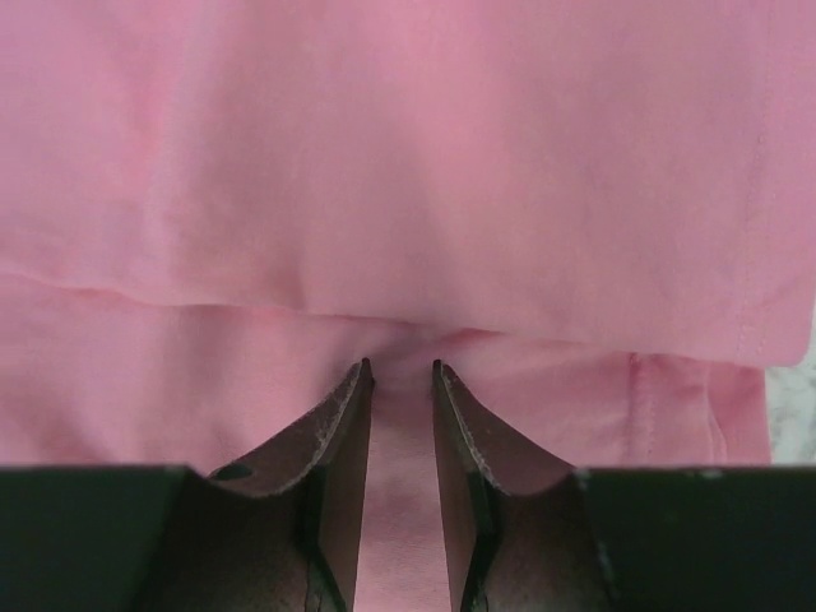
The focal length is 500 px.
What lateral offset do the fingertips have to make up to be aligned with the pink cloth at [551, 196]? -> Right by 1.7 inches
What's the along-axis gap between the gripper tips and the pink cloth at [551, 196]? -> 1.4 inches
